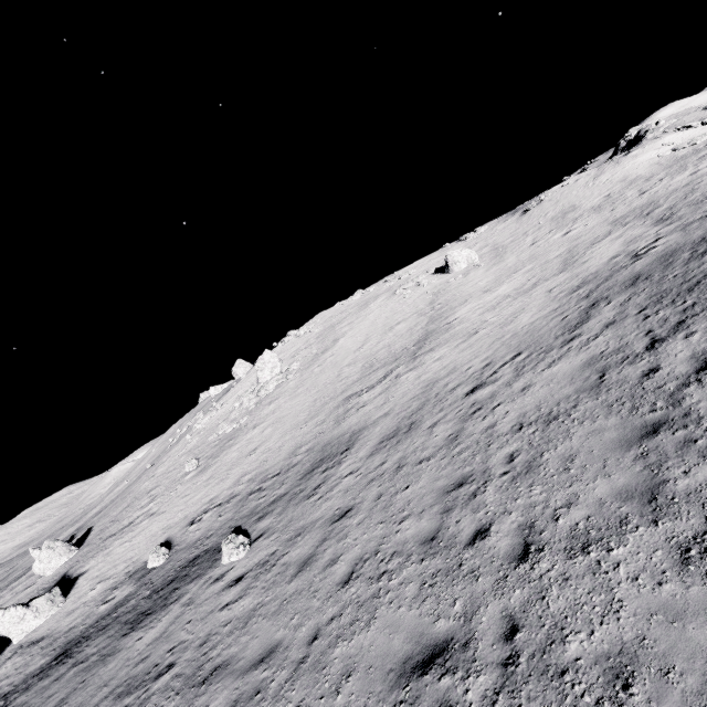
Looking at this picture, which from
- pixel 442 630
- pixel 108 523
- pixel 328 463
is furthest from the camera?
pixel 108 523

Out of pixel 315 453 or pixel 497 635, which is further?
pixel 315 453

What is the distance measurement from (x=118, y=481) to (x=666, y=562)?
260 feet

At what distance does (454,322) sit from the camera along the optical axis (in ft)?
81.3

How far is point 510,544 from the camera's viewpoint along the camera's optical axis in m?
6.45

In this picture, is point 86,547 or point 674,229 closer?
point 674,229

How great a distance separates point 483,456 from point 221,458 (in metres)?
23.2

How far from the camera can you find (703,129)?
34500mm

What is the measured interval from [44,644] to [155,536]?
19.4 feet

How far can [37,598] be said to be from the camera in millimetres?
19734

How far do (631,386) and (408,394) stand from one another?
33.4 feet

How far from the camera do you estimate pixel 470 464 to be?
9.47 m

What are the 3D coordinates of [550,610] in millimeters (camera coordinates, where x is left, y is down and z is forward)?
(-2804, 3653, 5027)

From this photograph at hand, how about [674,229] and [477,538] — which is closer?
[477,538]

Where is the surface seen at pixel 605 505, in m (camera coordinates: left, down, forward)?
(-4.30, 2.59, 6.02)

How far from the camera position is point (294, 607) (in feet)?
27.6

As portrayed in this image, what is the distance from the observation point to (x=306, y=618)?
25.7 feet

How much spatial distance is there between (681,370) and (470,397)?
6324 mm

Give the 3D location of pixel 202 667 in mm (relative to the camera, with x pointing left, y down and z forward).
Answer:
(3566, 7432, 8359)

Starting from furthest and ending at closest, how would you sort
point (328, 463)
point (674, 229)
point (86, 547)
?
point (86, 547), point (674, 229), point (328, 463)

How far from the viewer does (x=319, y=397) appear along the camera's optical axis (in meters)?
26.7

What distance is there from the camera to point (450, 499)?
862cm

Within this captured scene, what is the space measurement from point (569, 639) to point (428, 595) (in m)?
2.49
